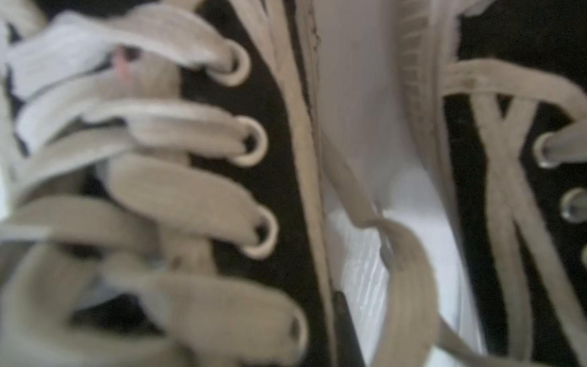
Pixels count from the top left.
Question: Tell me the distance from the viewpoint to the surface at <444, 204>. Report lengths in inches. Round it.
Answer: about 3 inches

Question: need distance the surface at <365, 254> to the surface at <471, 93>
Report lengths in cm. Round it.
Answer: about 8 centimetres

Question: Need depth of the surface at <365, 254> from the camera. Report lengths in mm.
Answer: about 127 millimetres

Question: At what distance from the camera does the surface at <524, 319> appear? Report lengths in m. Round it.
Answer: about 0.07 metres

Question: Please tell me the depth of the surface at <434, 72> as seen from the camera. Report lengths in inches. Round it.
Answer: about 3 inches

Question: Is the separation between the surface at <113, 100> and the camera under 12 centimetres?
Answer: yes

